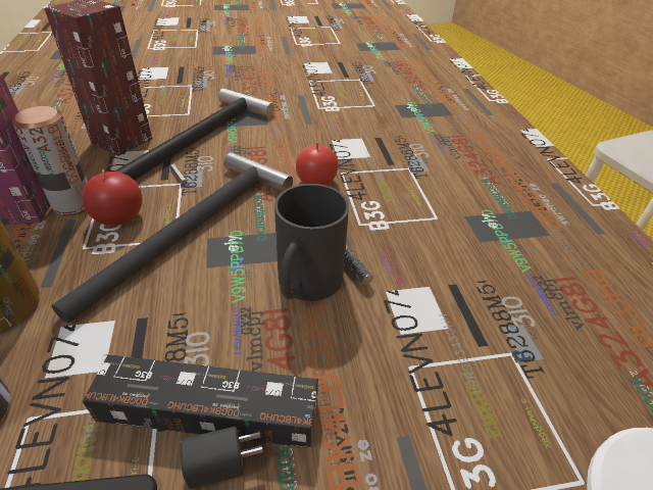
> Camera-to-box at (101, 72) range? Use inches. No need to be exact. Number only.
25
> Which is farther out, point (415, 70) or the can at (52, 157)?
point (415, 70)
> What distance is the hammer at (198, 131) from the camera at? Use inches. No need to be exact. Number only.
30
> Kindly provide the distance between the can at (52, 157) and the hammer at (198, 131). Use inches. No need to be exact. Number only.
10
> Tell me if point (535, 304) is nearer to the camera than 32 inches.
Yes
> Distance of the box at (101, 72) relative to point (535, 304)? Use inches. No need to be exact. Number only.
26
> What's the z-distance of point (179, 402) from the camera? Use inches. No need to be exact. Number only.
15
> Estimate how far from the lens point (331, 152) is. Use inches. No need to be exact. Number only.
26
